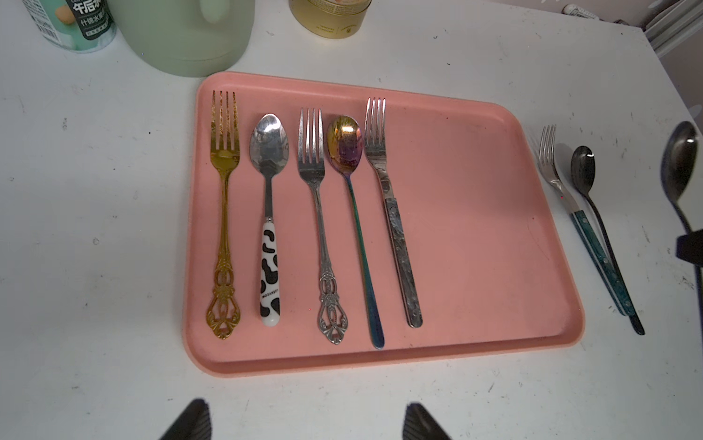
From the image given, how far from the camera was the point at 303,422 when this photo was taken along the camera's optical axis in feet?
0.763

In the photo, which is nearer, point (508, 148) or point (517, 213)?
point (517, 213)

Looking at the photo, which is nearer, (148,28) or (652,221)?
(148,28)

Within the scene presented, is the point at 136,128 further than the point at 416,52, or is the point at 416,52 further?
the point at 416,52

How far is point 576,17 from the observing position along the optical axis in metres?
0.633

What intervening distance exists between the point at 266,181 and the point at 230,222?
1.98 inches

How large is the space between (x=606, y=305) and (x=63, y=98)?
1.901 ft

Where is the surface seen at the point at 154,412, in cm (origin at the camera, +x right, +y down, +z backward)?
(-13.9, 12.7, -20.0)

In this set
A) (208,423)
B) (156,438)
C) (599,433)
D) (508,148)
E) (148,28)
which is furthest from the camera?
(508,148)

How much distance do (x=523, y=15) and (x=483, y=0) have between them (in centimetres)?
7.1

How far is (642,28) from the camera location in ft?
2.315

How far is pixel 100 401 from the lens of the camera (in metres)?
0.191

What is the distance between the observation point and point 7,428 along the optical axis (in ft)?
0.552

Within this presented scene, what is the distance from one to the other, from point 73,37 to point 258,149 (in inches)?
7.60

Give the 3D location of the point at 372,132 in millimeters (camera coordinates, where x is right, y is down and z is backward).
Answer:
(20, -89, -358)

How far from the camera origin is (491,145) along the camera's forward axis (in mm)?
415

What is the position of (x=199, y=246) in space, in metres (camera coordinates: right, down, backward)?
(-0.128, 0.020, -0.251)

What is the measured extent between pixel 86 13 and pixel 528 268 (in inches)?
19.00

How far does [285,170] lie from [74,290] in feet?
0.642

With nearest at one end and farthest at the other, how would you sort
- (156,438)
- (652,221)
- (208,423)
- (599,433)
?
(208,423) < (156,438) < (599,433) < (652,221)

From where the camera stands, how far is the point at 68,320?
0.201m

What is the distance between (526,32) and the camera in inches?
21.26

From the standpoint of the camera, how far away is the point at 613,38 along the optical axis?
617mm
